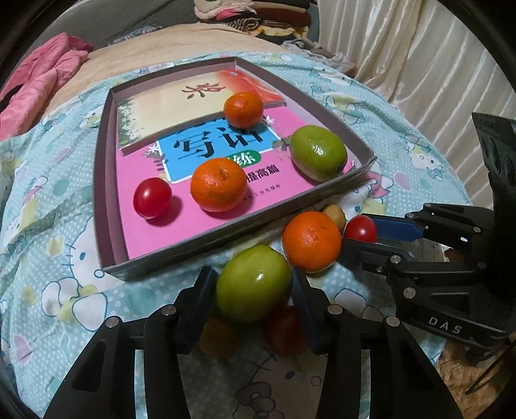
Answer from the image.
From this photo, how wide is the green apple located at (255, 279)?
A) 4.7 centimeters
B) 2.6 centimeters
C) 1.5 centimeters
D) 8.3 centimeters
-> A)
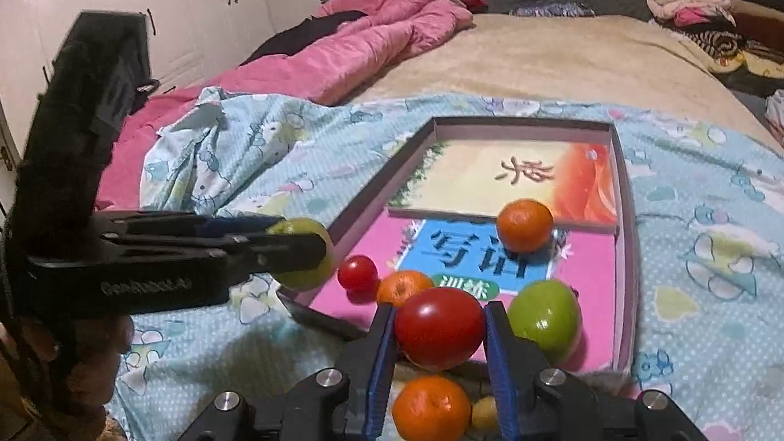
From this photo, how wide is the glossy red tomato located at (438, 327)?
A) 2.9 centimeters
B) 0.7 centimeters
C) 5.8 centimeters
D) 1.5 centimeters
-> A)
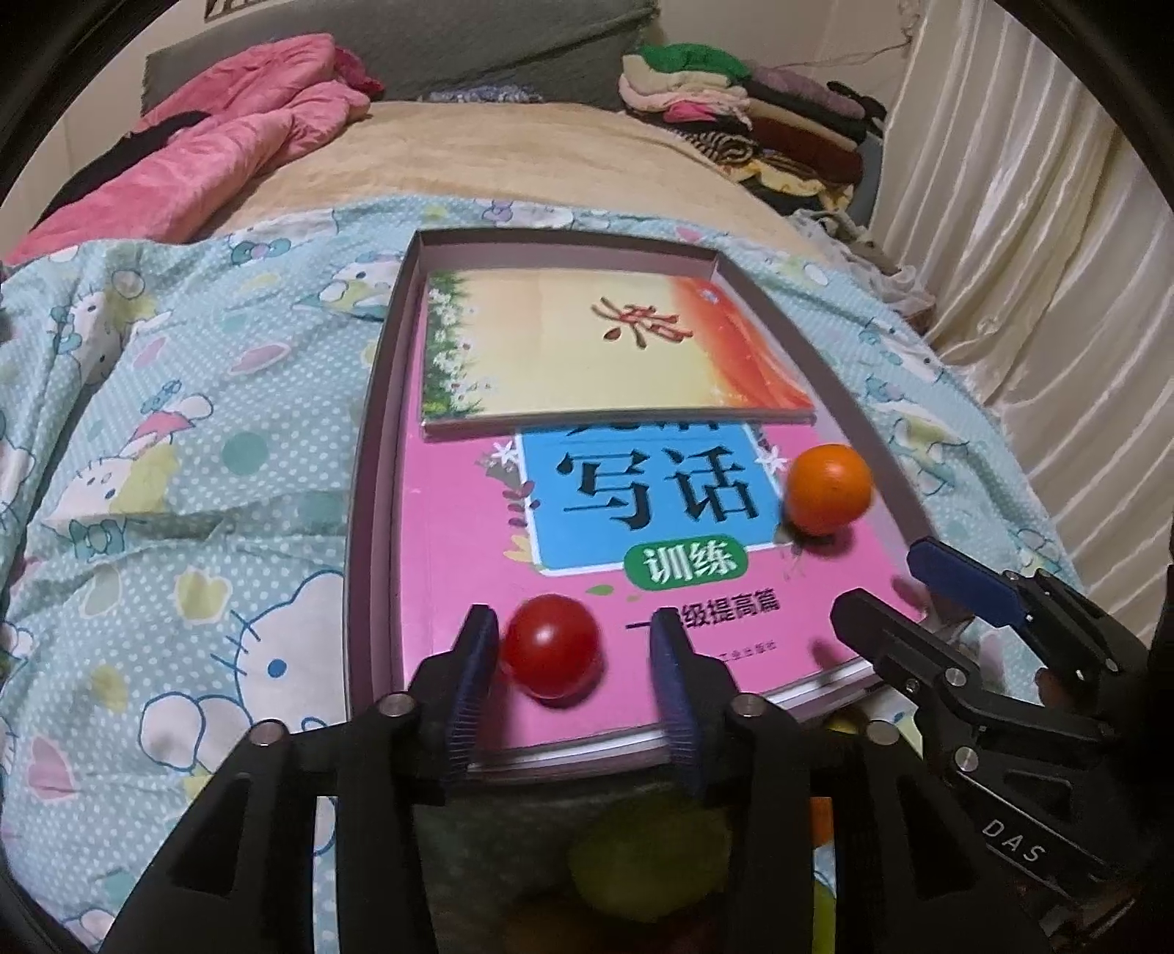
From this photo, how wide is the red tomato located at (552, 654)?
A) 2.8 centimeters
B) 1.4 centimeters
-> A)
